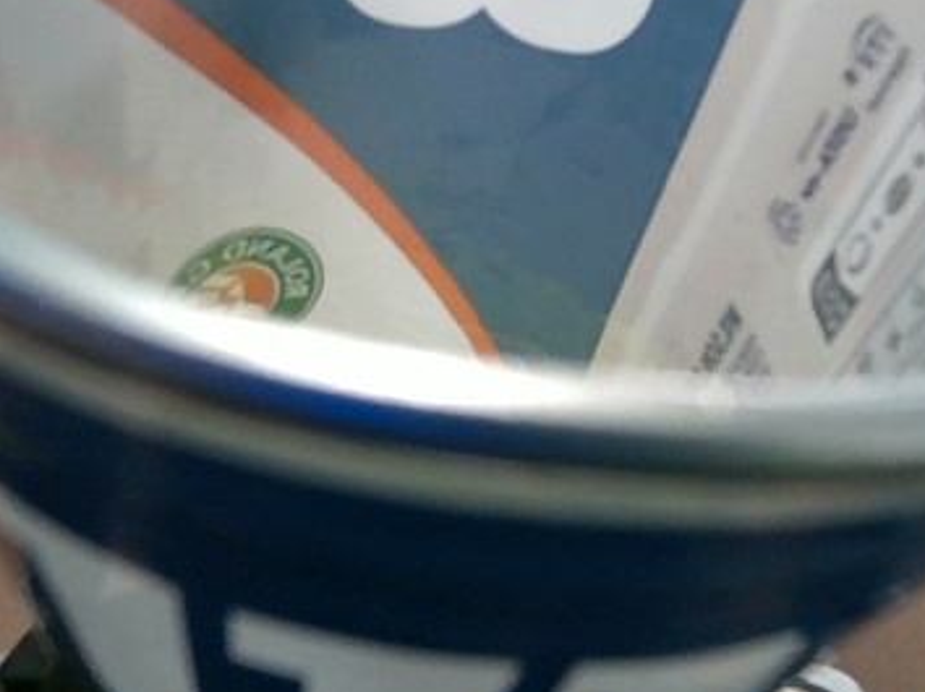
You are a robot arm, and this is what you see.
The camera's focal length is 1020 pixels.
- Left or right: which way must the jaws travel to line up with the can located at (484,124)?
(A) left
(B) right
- B
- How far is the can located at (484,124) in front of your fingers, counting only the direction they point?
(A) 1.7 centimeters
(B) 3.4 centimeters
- A
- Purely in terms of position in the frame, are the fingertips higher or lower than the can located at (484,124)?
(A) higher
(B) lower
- B
